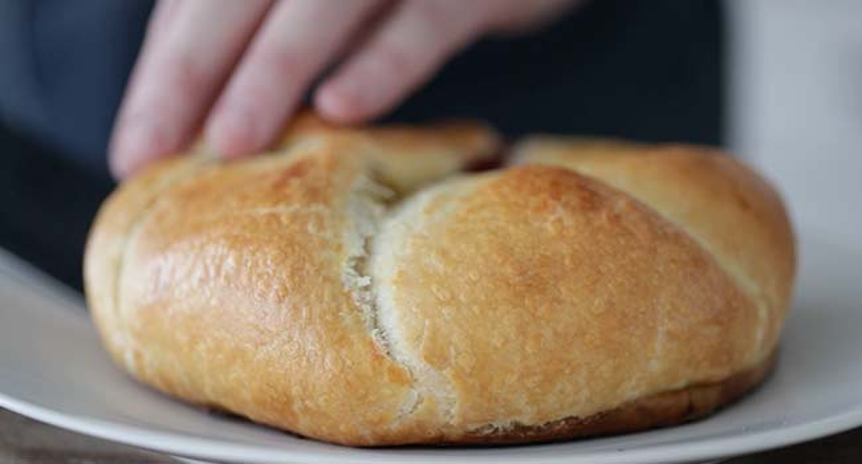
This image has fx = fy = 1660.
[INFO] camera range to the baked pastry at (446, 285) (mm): 355
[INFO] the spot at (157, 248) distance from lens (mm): 387
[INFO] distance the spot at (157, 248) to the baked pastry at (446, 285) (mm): 75
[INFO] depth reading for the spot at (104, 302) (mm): 397
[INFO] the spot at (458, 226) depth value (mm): 368
